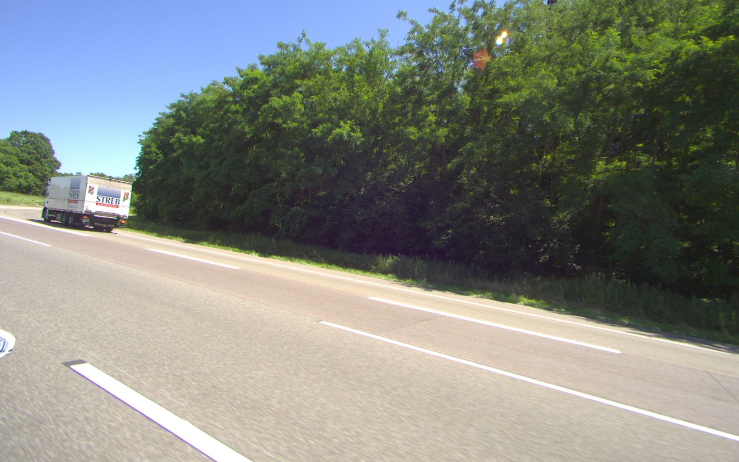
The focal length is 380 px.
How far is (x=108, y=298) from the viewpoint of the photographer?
667 cm

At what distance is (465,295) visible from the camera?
1576cm

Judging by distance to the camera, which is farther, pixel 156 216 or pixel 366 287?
pixel 156 216

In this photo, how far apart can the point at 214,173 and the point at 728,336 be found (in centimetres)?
3361

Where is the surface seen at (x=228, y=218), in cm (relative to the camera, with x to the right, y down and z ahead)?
(-1238, -187, 3300)

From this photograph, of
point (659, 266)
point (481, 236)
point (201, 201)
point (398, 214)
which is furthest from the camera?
point (201, 201)

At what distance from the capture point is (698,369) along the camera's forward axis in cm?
721

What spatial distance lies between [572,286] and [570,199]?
160 inches

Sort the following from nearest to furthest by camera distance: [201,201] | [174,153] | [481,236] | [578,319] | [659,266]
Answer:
[578,319]
[659,266]
[481,236]
[201,201]
[174,153]

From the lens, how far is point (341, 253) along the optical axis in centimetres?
2390

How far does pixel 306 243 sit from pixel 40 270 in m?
19.8

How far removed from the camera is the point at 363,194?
2673 cm

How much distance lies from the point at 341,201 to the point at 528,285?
1460 centimetres

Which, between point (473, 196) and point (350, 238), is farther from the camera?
point (350, 238)

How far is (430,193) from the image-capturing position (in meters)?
26.1

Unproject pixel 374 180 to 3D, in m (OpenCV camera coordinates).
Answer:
(0.26, -4.22, 27.55)

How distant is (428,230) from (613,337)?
15.8 meters

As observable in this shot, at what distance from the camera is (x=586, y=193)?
21722 millimetres

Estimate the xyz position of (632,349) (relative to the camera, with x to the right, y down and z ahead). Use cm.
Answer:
(573, 228, 832)

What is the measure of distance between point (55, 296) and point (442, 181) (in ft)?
72.9

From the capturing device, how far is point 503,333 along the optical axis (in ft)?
27.4

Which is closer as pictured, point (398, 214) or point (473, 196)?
point (473, 196)

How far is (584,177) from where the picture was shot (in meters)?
17.8
